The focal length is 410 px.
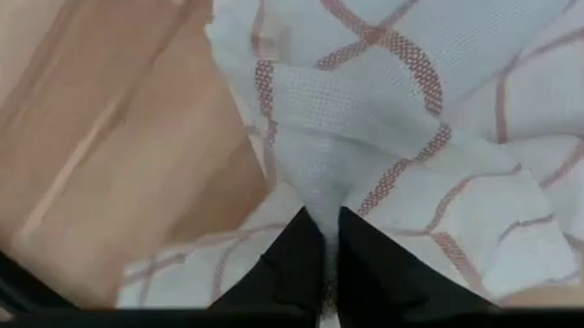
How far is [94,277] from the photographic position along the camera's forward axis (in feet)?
0.995

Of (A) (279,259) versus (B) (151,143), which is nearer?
(A) (279,259)

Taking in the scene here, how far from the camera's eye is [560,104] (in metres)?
0.240

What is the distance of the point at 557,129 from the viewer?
9.61 inches

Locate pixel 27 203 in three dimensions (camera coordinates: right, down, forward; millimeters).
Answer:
(-191, 28, 295)

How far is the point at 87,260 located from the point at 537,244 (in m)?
0.298

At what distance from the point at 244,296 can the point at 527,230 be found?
0.718 ft

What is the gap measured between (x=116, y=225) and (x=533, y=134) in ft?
0.917

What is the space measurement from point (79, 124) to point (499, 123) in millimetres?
269

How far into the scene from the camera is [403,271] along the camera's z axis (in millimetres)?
70

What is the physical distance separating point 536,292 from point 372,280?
0.264m

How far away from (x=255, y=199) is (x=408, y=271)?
0.215m

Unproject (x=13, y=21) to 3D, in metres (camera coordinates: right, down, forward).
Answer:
(-0.184, -0.095, 0.268)

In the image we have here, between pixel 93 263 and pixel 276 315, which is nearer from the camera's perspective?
pixel 276 315

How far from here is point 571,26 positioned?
0.765 ft

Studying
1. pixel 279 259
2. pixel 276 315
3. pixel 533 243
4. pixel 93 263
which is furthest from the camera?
pixel 93 263

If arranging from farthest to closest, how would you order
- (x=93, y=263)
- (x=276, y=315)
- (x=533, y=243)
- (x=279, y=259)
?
(x=93, y=263) → (x=533, y=243) → (x=279, y=259) → (x=276, y=315)

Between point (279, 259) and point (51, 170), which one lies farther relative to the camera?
point (51, 170)

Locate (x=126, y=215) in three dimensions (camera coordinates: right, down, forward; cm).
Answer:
(-11.6, 3.6, 29.1)

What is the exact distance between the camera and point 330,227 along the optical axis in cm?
9.2

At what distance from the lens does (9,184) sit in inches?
11.54

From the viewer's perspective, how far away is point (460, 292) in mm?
63

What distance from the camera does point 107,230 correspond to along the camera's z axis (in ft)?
0.966
